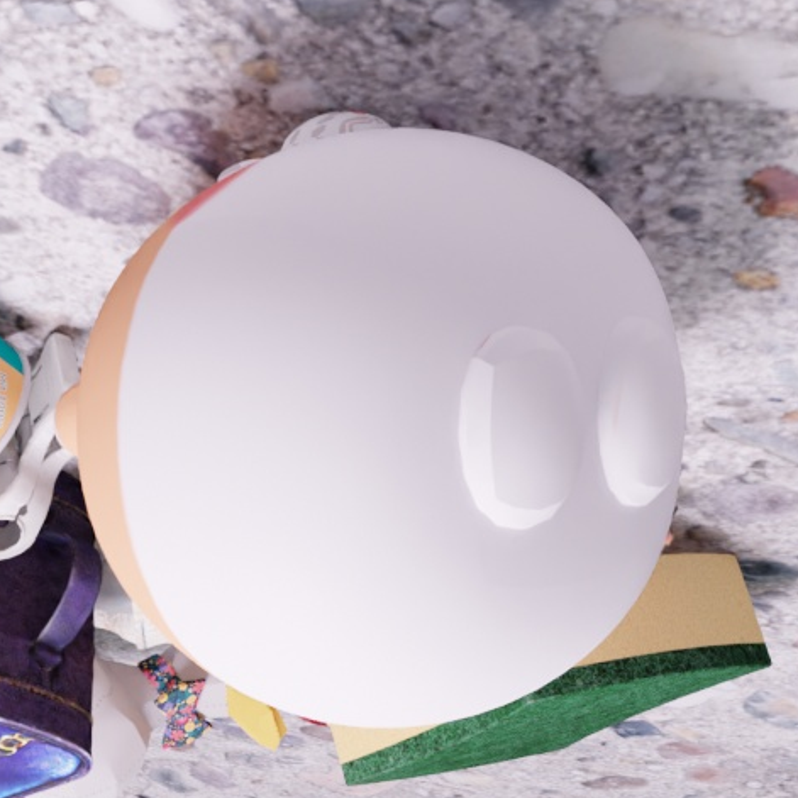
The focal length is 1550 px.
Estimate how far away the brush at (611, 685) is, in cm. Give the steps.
Opposite edges: (339, 760), (750, 596)
Real size parallel to the image plane ≈ 29.4 cm
Size in pixels = √((750 - 339)² + (760 - 596)²) = 443 px
Depth = focal length · real size / size in pixels = 1550 · 29.4 / 443 = 102.9 cm
